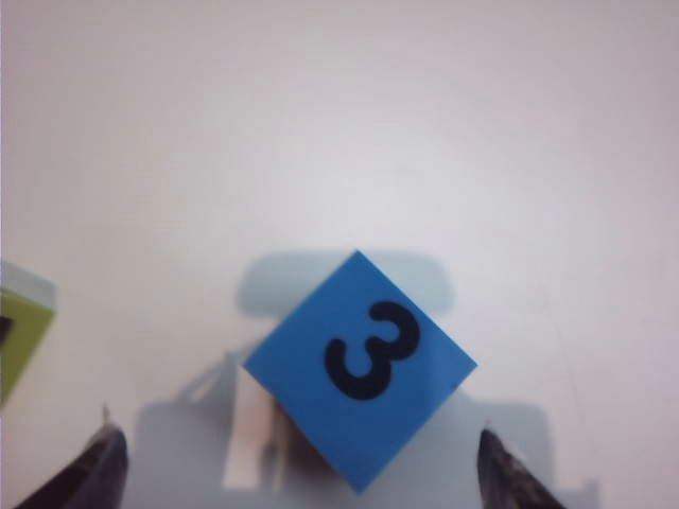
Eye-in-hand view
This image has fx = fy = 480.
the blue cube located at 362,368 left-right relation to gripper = right
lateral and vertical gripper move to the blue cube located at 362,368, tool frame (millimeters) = right 13 / down 22
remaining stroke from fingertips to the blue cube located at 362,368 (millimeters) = 41
